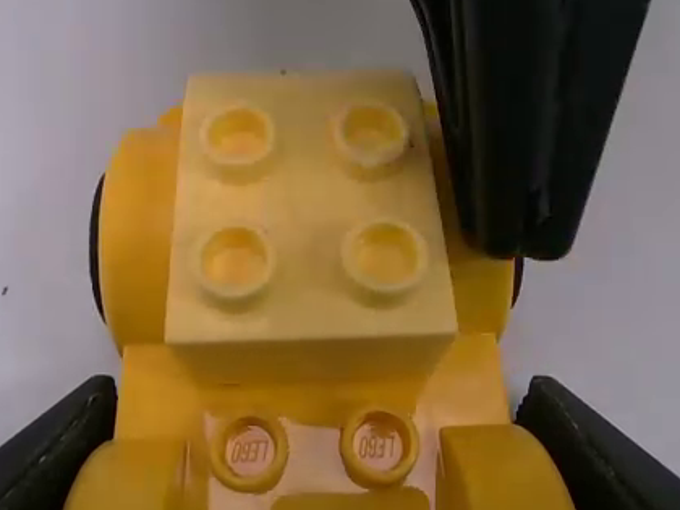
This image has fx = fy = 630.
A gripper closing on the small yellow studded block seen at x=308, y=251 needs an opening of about 31 mm.
